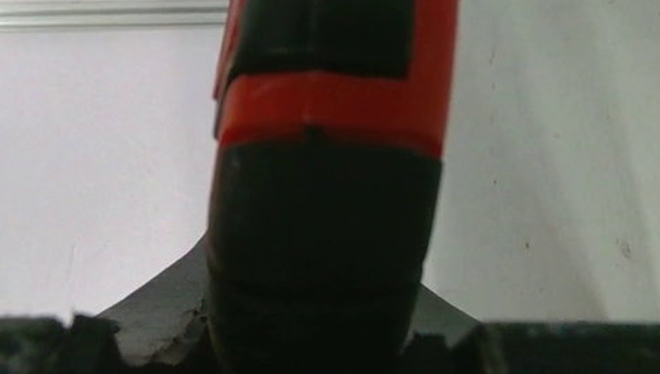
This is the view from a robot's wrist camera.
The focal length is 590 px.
Seen from the camera, pixel (434, 7) lies at a depth of 2.0 in.
The z-distance from the camera to pixel (478, 139) is 12.0 in.
The camera sees pixel (189, 180) at a depth of 30.9 in.
As far as I can tell, pixel (471, 50) is 12.1 in from the camera.
A string stretched from pixel (126, 128) to pixel (478, 139) would measure 23.4 in.
The vector from pixel (181, 282) to pixel (189, 180) has a length of 27.7 in.
The distance from the camera to pixel (181, 282) is 3.9 in.
